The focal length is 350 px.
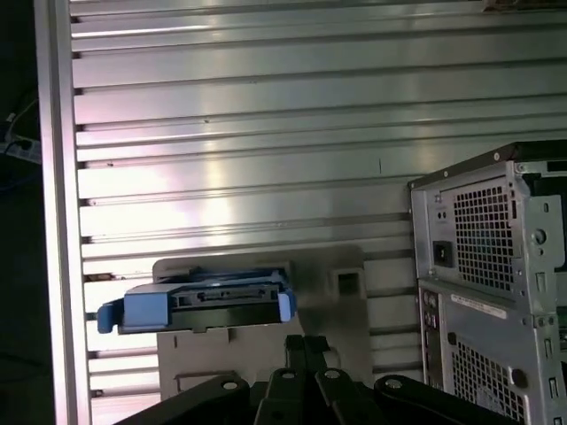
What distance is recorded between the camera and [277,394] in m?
0.10

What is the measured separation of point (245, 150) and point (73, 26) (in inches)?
9.14

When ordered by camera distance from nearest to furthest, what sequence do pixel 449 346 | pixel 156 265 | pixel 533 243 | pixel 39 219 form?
pixel 533 243 → pixel 449 346 → pixel 156 265 → pixel 39 219

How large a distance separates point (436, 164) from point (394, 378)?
31.4 centimetres

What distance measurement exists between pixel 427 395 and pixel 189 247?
0.30 meters

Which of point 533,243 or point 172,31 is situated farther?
point 172,31

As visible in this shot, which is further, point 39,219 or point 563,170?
point 39,219

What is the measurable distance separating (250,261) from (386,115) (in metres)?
0.21

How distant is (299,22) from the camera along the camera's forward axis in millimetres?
380

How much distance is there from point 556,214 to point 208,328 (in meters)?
0.22

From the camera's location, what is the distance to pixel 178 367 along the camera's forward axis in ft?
1.16

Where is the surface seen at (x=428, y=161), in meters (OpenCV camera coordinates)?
(0.157, -0.060, 0.376)

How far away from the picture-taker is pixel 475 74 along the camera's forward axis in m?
0.38

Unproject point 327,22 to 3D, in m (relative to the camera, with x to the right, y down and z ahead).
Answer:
(0.049, -0.213, 0.380)

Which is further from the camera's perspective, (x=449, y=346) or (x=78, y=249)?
(x=78, y=249)

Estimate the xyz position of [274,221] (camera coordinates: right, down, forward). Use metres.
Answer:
(-0.008, 0.004, 0.372)

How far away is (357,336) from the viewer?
1.190 feet

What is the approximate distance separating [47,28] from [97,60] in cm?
6.3

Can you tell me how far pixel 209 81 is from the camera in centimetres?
37.7

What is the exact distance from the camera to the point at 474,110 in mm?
379

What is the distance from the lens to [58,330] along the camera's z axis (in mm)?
362

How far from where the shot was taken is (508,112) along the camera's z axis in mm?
380

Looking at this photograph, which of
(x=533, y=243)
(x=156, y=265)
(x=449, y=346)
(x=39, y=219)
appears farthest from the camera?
(x=39, y=219)
